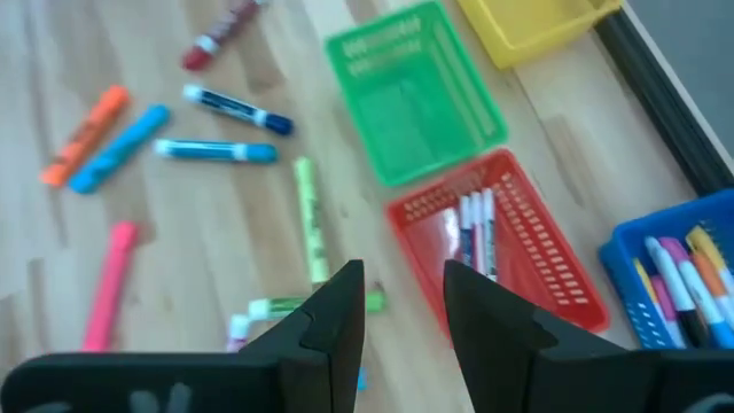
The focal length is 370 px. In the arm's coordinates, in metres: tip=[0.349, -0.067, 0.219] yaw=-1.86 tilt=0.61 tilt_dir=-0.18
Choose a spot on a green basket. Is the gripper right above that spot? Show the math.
Green basket: pixel (429, 121)
Spot straight below the gripper: (398, 291)
Offset right in the picture ≈ 0.033 m
Offset up in the picture ≈ 0.166 m
Picture right, in the arm's axes = (cos(yaw), sin(yaw)) = (cos(-1.86), sin(-1.86)) = (-0.285, -0.958)
Picture up, in the arm's axes = (-sin(yaw), cos(yaw)) = (0.958, -0.285)
Move = offset right × picture right + offset up × picture up = 0.033 × (-0.285, -0.958) + 0.166 × (0.958, -0.285) = (0.150, -0.079) m
Goal = tip + move = (0.349, -0.067) + (0.150, -0.079) = (0.499, -0.146) m
Distance to move = √(0.150² + (-0.079)²) = 0.170 m
Lined up (within 0.02 m)? 0.170 ≥ 0.02, so no
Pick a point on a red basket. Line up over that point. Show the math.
Red basket: pixel (541, 271)
Spot straight below the gripper: (398, 291)
Offset right in the picture ≈ 0.124 m
Offset up in the picture ≈ 0.017 m
Picture right, in the arm's axes = (cos(yaw), sin(yaw)) = (cos(-1.86), sin(-1.86)) = (-0.285, -0.958)
Picture up, in the arm's axes = (-sin(yaw), cos(yaw)) = (0.958, -0.285)
Move = offset right × picture right + offset up × picture up = 0.124 × (-0.285, -0.958) + 0.017 × (0.958, -0.285) = (-0.019, -0.124) m
Goal = tip + move = (0.349, -0.067) + (-0.019, -0.124) = (0.330, -0.191) m
Distance to move = √((-0.019)² + (-0.124)²) = 0.125 m
Lined up to begin with (within 0.02 m)? 0.125 ≥ 0.02, so no
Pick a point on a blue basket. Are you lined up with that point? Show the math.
Blue basket: pixel (707, 212)
Spot straight below the gripper: (398, 291)
Offset right in the picture ≈ 0.248 m
Offset up in the picture ≈ 0.062 m
Picture right, in the arm's axes = (cos(yaw), sin(yaw)) = (cos(-1.86), sin(-1.86)) = (-0.285, -0.958)
Picture up, in the arm's axes = (-sin(yaw), cos(yaw)) = (0.958, -0.285)
Move = offset right × picture right + offset up × picture up = 0.248 × (-0.285, -0.958) + 0.062 × (0.958, -0.285) = (-0.011, -0.255) m
Goal = tip + move = (0.349, -0.067) + (-0.011, -0.255) = (0.338, -0.322) m
Distance to move = √((-0.011)² + (-0.255)²) = 0.255 m
Lined up (within 0.02 m)? 0.255 ≥ 0.02, so no
